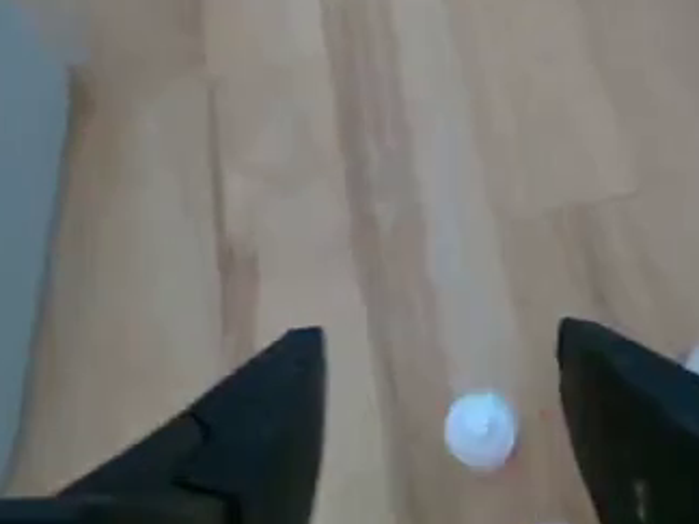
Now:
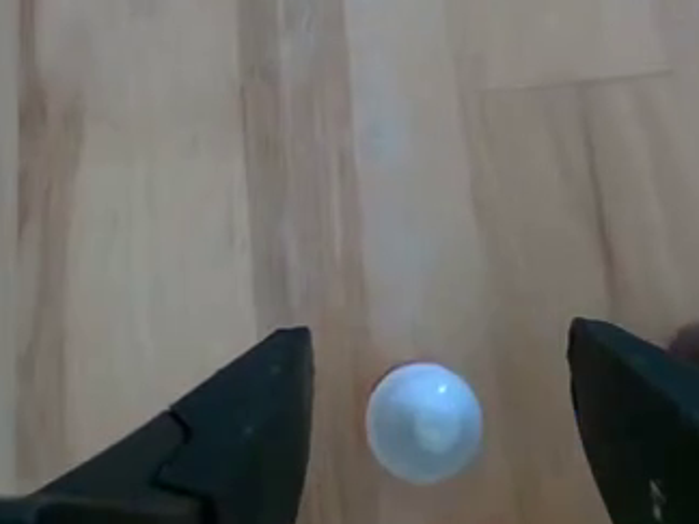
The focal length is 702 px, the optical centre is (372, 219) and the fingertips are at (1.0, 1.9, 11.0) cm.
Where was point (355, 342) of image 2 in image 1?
[440, 393]
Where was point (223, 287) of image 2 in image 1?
[352, 365]
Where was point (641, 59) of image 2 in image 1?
[619, 185]
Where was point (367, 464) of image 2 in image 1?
[454, 472]
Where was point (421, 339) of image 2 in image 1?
[480, 384]
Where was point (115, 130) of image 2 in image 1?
[278, 270]
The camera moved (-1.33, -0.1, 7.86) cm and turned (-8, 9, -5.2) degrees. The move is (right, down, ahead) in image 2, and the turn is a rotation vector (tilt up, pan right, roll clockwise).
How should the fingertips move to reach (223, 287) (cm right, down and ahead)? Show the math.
Match in image 1: (352, 365)
Lens distortion: small
Corrected for the turn = (352, 365) rotated by (8, -9, 5.2) degrees = (233, 259)
Shift in y = 259 − 287 = -28 px
Pixels from centre = 259 − 219 = 40 px
Depth = (focal length × move down − pixels from centre × move ahead) / shift = (702 × (-0.1) − 40 × 7.86) / (-28) = (-70.2 − 314.4) / (-28) = -384.6 / (-28) = 13.7 cm
Right of the camera = (x − centre x) × depth / focal length = (223 − 372) × 13.7 / 702 = -2.9 cm
Down from the camera = (y − centre y) × depth / focal length = (287 − 219) × 13.7 / 702 = 1.3 cm
Offset = (right, down, depth) − fingertips = (-2.9, 1.3, 13.7) − (1.0, 1.9, 11.0) = (-3.9, -0.6, 2.7) cm
Between the fingers? no
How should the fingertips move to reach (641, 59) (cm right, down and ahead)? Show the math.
Match in image 1: (619, 185)
Lens distortion: small
Corrected for the turn = (619, 185) rotated by (8, -9, 5.2) degrees = (510, 106)
Shift in x = 510 − 641 = -131 px
Pixels from centre = 510 − 372 = 138 px
Depth = (focal length × move right − pixels from centre × move ahead) / shift = (702 × (-1.33) − 138 × 7.86) / (-131) = (-933.66 − 1084.68) / (-131) = -2018.34 / (-131) = 15.4 cm
Right of the camera = (x − centre x) × depth / focal length = (641 − 372) × 15.4 / 702 = 5.9 cm
Down from the camera = (y − centre y) × depth / focal length = (59 − 219) × 15.4 / 702 = -3.5 cm
Offset = (right, down, depth) − fingertips = (5.9, -3.5, 15.4) − (1.0, 1.9, 11.0) = (4.9, -5.4, 4.4) cm
Between the fingers? no
